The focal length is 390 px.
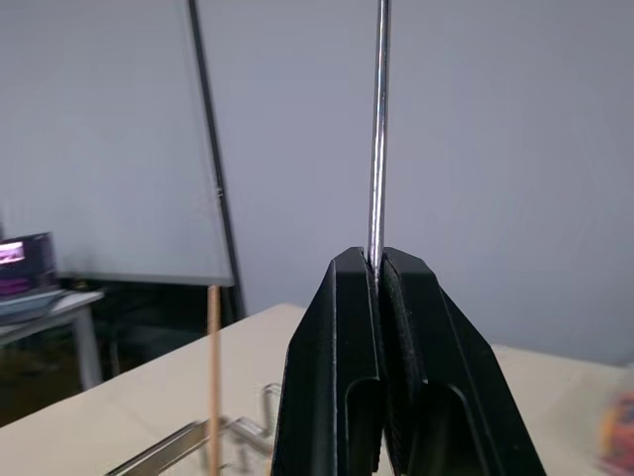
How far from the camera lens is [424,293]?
70mm

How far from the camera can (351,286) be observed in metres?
0.07

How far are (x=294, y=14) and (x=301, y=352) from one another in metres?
0.89

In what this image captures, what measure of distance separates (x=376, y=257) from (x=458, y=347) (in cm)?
3.1

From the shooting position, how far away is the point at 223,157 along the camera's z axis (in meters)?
1.01

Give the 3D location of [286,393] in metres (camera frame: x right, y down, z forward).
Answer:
(-0.004, 0.024, 0.060)

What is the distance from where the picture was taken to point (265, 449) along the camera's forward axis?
23.7 centimetres

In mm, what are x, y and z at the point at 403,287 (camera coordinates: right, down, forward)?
(16, 9, 71)

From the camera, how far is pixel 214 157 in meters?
1.02

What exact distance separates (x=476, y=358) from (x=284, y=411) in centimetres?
3.1

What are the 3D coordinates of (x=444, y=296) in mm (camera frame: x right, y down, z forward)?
(23, 10, 70)

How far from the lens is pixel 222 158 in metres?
1.02

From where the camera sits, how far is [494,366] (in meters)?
0.06

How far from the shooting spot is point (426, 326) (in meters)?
0.06

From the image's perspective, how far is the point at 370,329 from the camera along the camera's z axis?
65 mm
